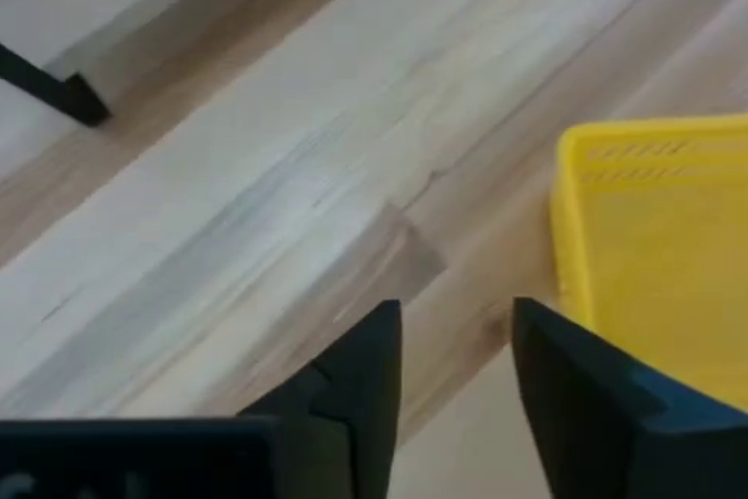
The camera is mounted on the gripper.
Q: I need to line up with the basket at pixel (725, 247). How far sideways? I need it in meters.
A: right: 0.140 meters
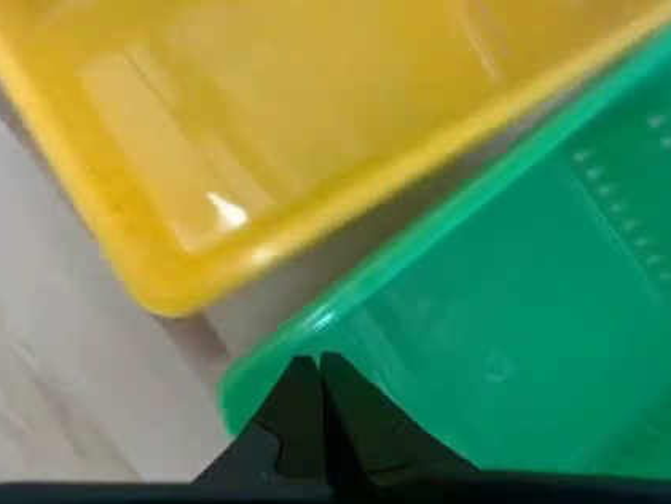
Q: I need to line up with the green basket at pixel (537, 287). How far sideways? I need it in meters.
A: right: 0.109 meters
